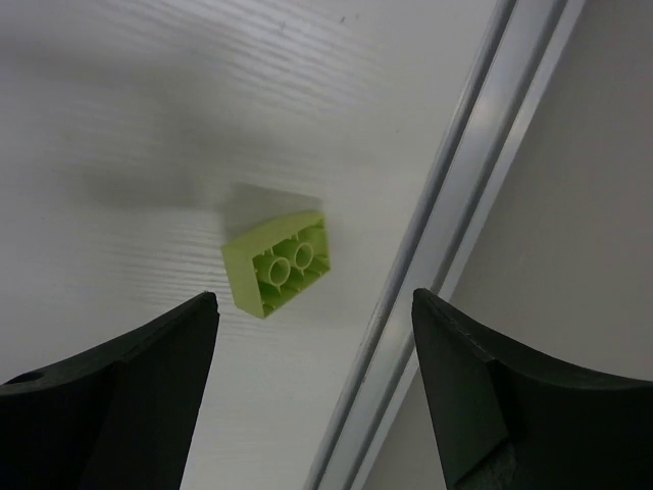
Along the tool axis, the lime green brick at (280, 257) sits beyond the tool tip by 3.1 centimetres.
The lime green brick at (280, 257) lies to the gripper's left.
